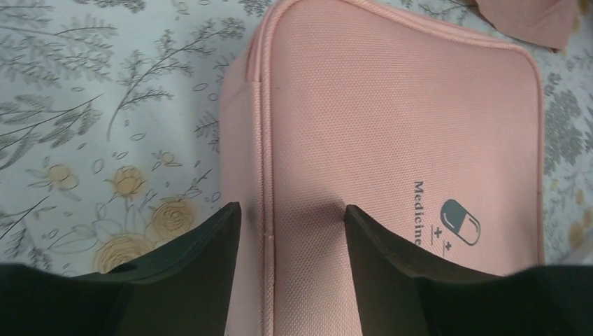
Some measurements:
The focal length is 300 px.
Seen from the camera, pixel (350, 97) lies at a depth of 0.15 m.
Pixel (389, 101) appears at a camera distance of 0.16 m.
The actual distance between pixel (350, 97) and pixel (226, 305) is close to 0.11 m.
